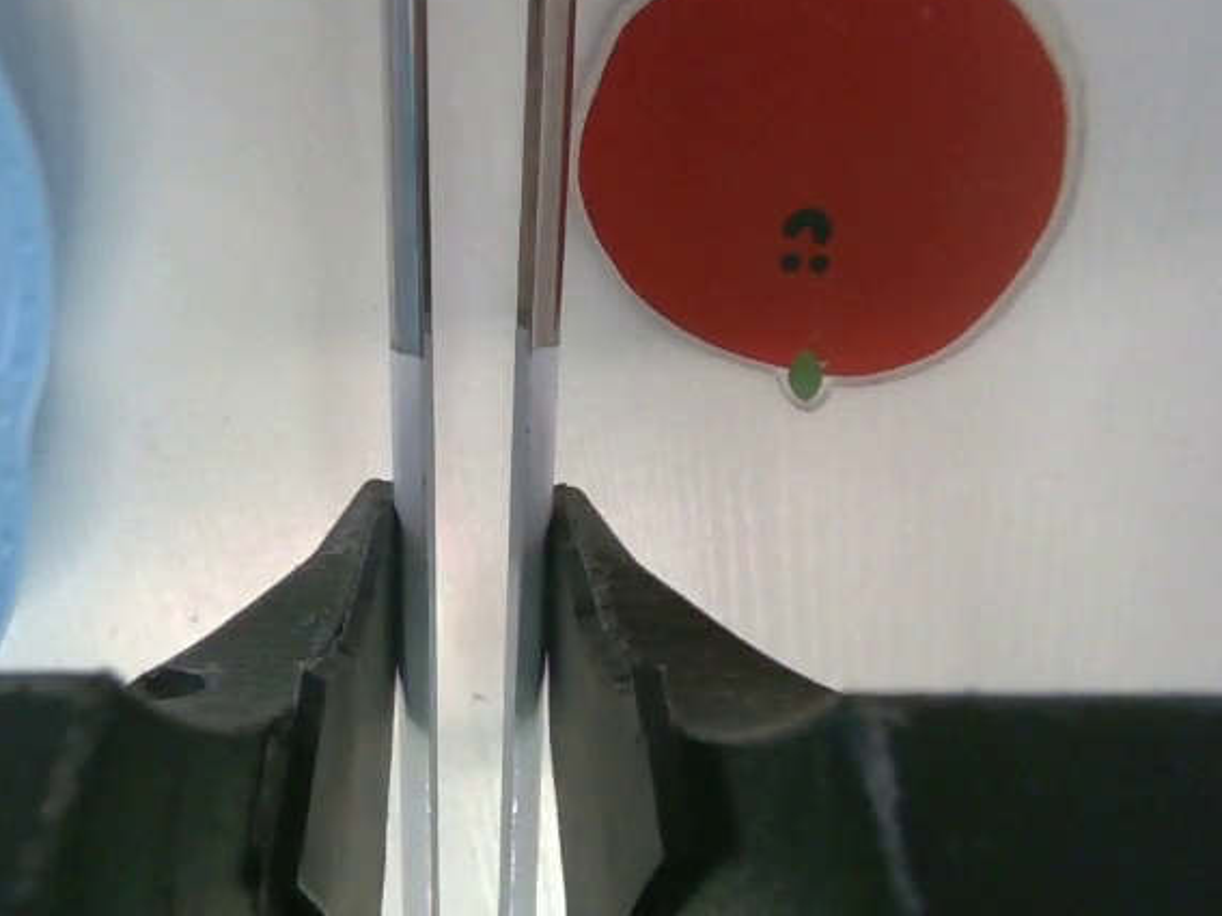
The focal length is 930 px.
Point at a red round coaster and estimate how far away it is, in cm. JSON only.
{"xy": [824, 151], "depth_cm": 16.7}
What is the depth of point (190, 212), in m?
0.180
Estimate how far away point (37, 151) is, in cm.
17.8
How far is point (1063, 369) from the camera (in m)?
0.176
